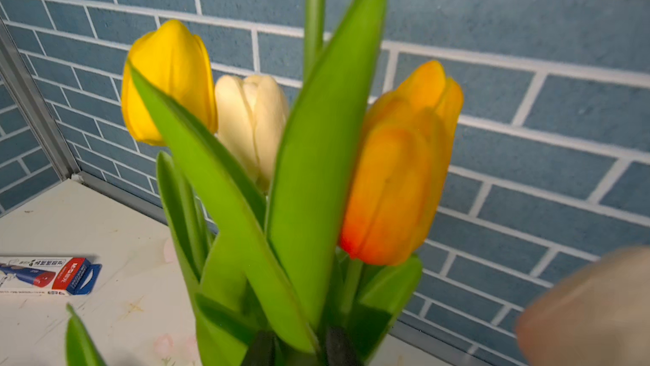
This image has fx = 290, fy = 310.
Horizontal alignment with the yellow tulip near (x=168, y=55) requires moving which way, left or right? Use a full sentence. From the hand's current position, the yellow tulip near (x=168, y=55) is to the left.
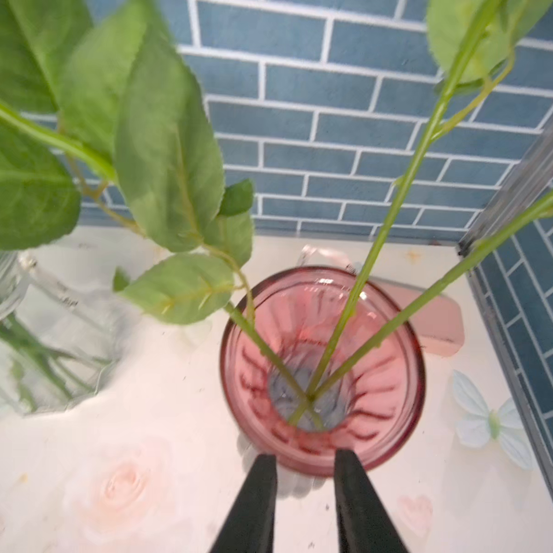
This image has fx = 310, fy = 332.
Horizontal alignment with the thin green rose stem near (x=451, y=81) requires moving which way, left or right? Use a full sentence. From the hand's current position, the thin green rose stem near (x=451, y=81) is to the right.
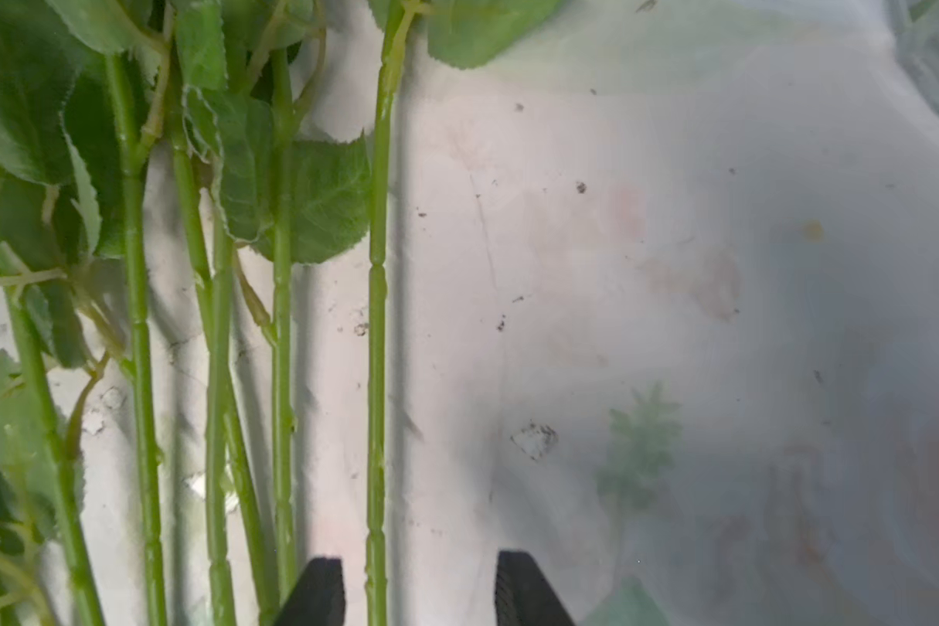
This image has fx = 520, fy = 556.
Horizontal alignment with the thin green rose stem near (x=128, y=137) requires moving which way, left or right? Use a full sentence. From the hand's current position, the thin green rose stem near (x=128, y=137) is to the left.
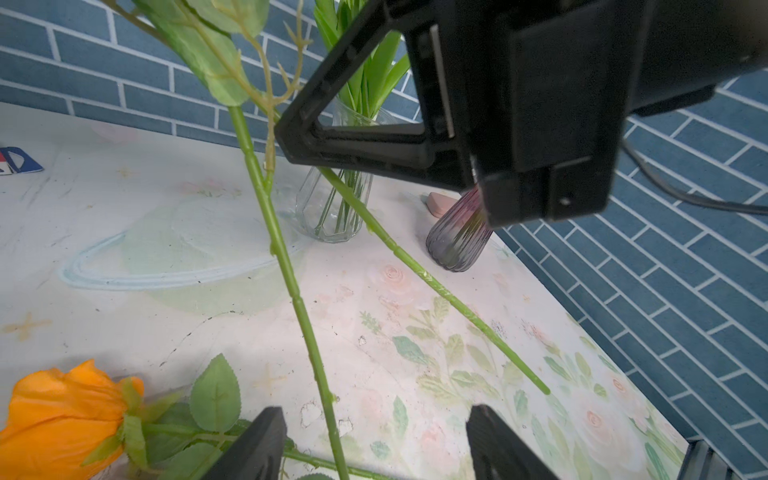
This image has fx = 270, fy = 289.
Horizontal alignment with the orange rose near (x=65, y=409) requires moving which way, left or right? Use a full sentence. From the hand's current position, the orange rose near (x=65, y=409) is to the left.
